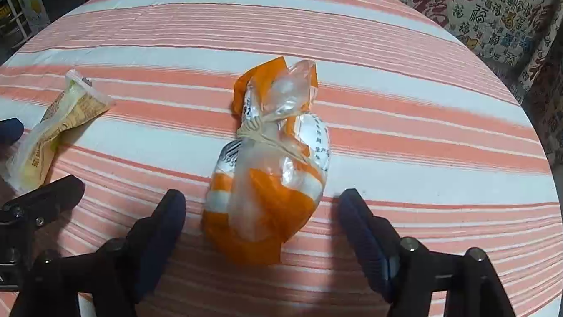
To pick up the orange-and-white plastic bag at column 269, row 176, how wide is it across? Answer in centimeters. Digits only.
4.3
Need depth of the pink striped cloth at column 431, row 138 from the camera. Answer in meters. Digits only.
0.139
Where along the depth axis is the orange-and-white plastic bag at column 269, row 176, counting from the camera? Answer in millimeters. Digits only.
89
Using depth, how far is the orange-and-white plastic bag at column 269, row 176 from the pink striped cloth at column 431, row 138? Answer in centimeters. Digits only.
11.9
